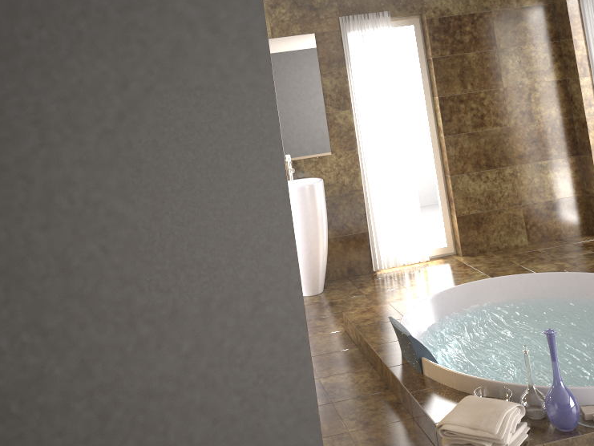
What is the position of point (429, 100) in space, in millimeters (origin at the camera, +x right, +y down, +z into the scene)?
(1218, -1098, 6347)

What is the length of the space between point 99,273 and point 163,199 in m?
0.28

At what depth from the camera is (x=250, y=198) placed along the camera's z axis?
221 centimetres

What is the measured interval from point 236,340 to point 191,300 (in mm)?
185

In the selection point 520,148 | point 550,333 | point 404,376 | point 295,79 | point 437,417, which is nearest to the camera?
point 550,333

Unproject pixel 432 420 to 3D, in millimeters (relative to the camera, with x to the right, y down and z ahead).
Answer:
(611, 862, 3534)

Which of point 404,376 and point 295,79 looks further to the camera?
point 295,79

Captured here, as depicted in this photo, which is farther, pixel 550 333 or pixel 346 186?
pixel 346 186

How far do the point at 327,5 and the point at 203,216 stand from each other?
13.8 ft

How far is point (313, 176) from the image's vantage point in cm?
616

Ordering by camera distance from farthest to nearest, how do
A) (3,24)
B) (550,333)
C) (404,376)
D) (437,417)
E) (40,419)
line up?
(404,376)
(437,417)
(550,333)
(40,419)
(3,24)

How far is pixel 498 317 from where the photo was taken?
4.77 meters

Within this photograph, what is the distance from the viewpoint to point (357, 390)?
423 cm

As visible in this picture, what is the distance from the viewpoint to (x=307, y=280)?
5.92 meters

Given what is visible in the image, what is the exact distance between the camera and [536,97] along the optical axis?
6.42 meters

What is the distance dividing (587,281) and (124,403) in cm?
365

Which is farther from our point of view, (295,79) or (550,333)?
(295,79)

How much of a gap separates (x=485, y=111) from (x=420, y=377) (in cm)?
315

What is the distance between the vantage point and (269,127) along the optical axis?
2.18 m

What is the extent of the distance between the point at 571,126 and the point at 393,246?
2026 millimetres

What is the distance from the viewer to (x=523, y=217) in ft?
21.6

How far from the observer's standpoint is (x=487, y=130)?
6384 mm

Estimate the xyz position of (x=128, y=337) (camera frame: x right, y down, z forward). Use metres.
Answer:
(-0.50, 0.33, 2.21)
